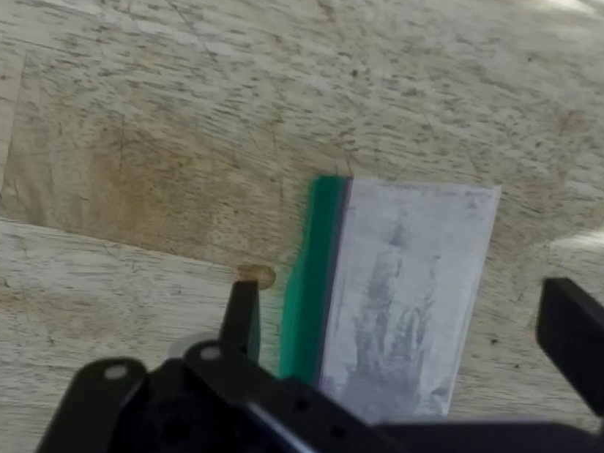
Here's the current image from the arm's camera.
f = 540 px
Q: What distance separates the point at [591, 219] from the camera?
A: 0.275 m.
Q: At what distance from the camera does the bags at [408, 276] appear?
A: 0.262 m.
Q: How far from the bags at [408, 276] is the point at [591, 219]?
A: 0.100 m.
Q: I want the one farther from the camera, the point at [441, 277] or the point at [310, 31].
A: The point at [441, 277].
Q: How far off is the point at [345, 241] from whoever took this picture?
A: 0.247 m.
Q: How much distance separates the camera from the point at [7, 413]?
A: 0.239 m.
